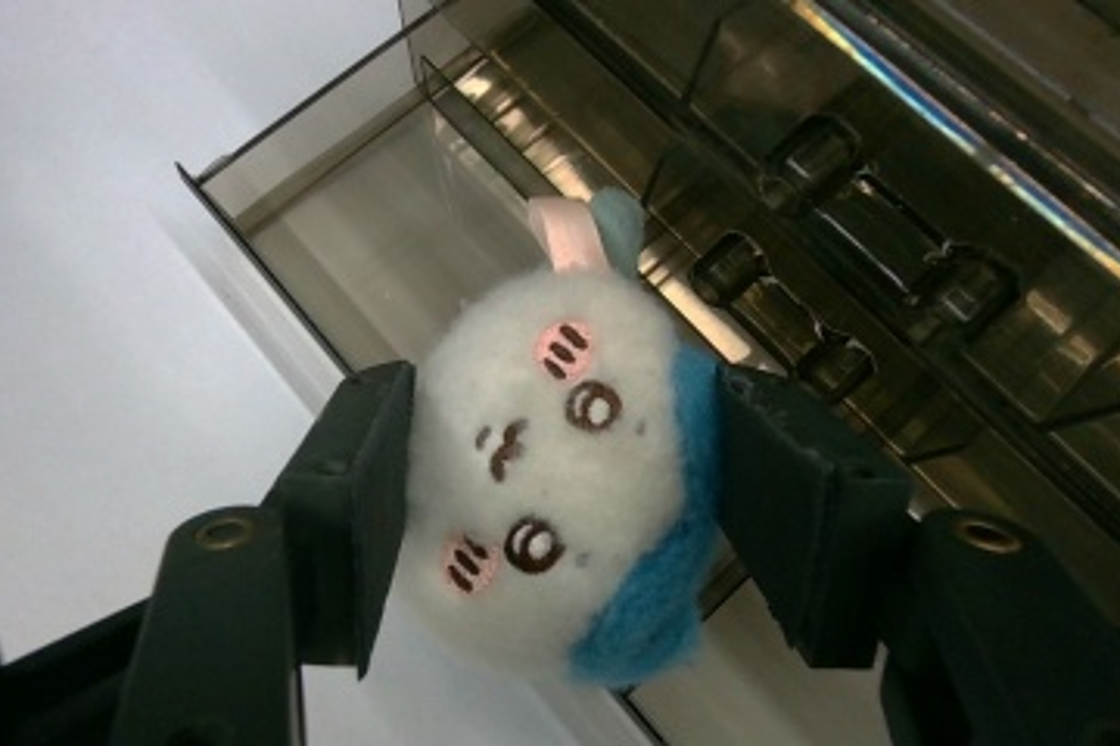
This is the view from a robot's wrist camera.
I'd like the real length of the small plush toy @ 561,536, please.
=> 66 millimetres
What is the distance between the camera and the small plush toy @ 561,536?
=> 86 millimetres
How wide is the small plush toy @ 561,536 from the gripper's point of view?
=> 40 millimetres
